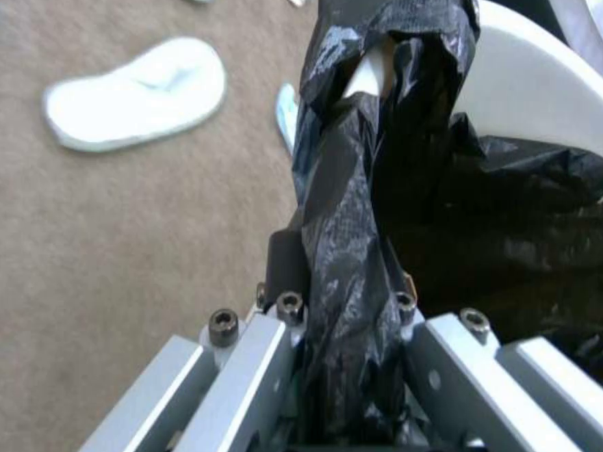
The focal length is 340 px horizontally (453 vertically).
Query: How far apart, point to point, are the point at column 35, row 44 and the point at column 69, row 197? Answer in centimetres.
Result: 16.7 cm
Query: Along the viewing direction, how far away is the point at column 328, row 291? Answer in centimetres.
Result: 9.2 cm
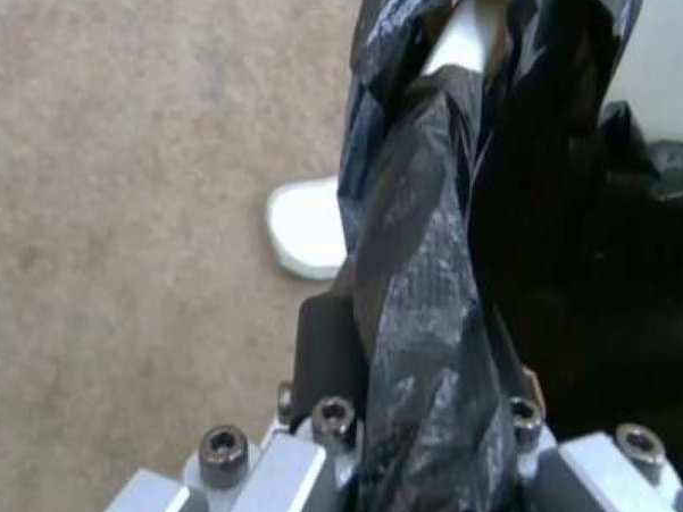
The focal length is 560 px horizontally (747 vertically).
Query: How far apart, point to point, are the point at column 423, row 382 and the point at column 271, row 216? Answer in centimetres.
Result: 46.7 cm
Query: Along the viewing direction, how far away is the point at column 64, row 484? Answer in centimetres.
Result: 41.4 cm
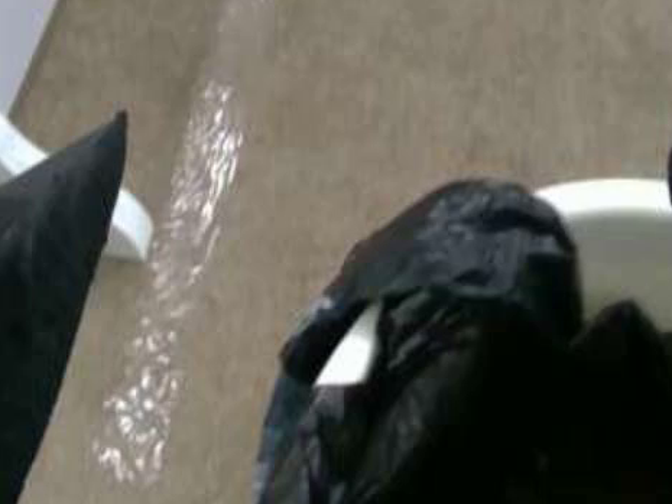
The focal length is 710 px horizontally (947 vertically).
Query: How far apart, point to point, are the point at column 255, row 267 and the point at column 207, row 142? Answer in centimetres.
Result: 10.1 cm
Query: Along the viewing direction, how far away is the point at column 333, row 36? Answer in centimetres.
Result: 63.5 cm
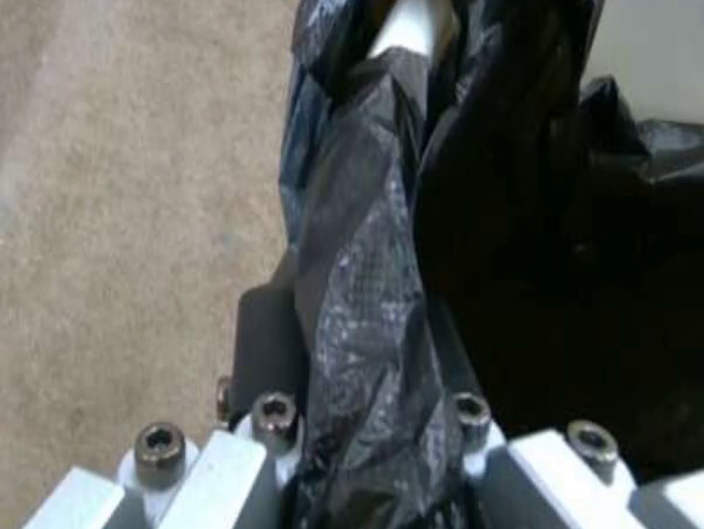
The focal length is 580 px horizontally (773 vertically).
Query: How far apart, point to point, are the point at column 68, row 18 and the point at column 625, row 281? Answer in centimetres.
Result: 76.3 cm
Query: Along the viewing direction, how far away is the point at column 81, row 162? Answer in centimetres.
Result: 63.5 cm
